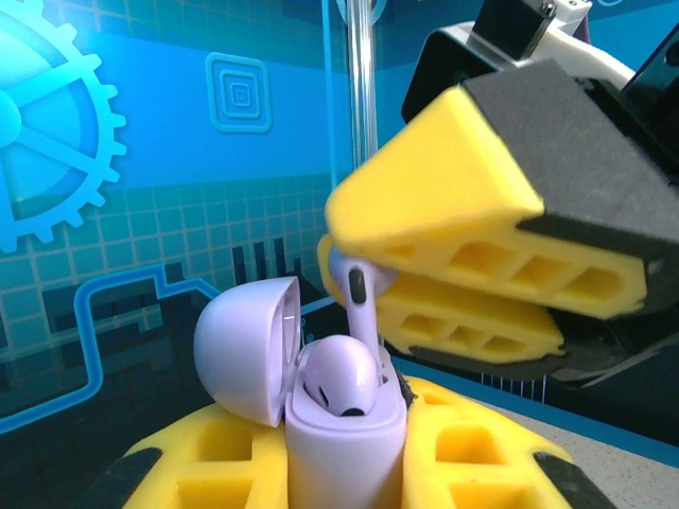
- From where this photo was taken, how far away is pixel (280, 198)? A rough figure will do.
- 733 millimetres
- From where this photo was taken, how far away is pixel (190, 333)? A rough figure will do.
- 626 millimetres
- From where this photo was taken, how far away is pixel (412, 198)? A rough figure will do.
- 77 millimetres
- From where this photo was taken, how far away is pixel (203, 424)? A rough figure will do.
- 68 millimetres
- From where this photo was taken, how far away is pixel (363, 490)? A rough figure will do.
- 60 millimetres
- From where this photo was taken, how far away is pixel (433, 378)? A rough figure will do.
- 830 millimetres
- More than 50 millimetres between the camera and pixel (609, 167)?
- yes
